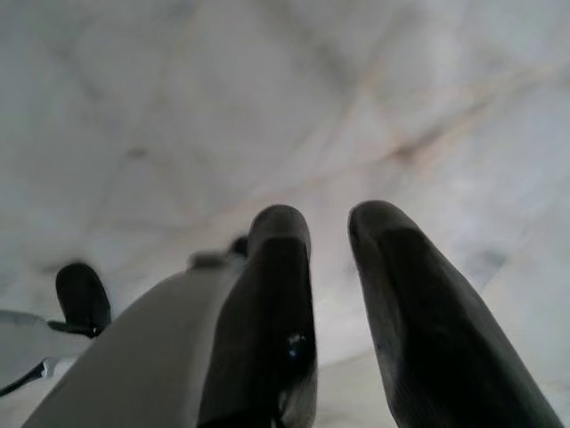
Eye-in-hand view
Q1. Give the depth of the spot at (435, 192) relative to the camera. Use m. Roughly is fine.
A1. Roughly 0.63 m.

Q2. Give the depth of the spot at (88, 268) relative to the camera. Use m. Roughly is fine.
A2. Roughly 0.59 m.

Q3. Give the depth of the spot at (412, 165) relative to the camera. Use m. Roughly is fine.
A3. Roughly 0.62 m.

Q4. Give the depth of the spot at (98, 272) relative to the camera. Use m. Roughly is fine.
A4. Roughly 0.62 m.

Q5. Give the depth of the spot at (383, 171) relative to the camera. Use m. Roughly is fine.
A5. Roughly 0.62 m.

